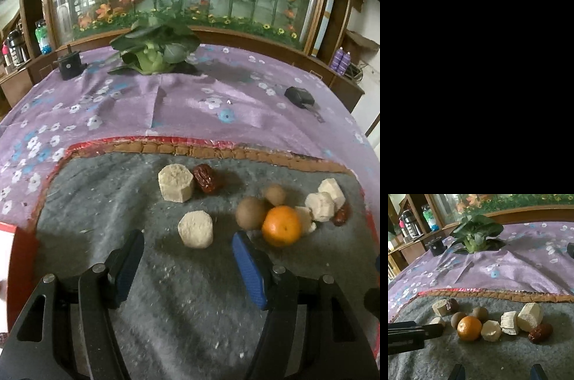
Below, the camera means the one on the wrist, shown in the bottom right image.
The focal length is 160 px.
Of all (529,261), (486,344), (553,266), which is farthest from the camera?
(529,261)

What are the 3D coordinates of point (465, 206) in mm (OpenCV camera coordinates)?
(-160, -775, 1403)

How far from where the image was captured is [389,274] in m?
2.211

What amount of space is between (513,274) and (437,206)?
1545 mm

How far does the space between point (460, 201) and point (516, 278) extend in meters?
1.395

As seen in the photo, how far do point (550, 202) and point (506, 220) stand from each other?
400 mm

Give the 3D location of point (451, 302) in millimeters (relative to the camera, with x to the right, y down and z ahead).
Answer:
(-51, 24, 270)

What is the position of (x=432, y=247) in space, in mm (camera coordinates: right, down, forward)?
(-193, -167, 625)

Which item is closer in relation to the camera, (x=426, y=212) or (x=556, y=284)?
(x=556, y=284)

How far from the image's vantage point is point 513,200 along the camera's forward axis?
1219 millimetres

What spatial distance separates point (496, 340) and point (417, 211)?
5.891ft

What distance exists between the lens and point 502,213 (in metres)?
1.241

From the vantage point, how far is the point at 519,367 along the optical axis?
15.4 centimetres

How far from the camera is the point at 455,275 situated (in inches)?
15.98

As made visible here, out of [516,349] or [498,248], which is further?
[498,248]

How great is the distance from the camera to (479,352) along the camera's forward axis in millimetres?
189

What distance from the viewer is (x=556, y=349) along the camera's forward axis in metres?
0.155

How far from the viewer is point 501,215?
4.143 ft

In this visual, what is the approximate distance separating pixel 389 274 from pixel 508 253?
2331 mm

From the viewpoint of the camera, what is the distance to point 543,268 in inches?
12.14

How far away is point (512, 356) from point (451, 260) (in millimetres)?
408

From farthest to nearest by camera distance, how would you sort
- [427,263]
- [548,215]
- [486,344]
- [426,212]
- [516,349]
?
[426,212]
[548,215]
[427,263]
[486,344]
[516,349]

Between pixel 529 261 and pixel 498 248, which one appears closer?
pixel 529 261
